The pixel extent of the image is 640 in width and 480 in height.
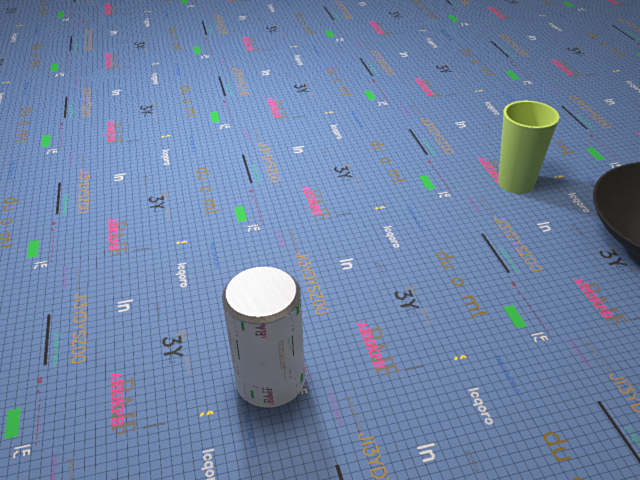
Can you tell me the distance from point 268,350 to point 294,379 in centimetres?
5.7

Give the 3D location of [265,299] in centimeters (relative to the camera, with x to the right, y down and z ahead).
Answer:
(-4.5, 4.9, 54.1)

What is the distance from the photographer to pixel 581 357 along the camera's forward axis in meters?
0.643

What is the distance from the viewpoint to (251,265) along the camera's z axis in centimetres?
75.2

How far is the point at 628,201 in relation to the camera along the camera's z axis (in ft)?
2.659

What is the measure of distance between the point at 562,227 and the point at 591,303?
12.7cm

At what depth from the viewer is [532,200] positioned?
836 millimetres

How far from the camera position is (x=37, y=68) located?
1.148m

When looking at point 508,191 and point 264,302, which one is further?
point 508,191

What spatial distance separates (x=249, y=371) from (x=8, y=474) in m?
0.221

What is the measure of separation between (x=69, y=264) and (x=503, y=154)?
0.541m

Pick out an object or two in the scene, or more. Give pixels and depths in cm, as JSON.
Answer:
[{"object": "cup", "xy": [525, 144], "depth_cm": 79.1}]

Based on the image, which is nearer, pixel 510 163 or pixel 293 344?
pixel 293 344

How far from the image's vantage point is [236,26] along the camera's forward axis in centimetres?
127.2

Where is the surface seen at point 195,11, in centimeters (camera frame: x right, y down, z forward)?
(-25.2, -46.3, 133.3)

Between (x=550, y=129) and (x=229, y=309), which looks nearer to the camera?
(x=229, y=309)

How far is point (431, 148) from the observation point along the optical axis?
0.932 meters

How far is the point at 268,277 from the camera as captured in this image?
560mm
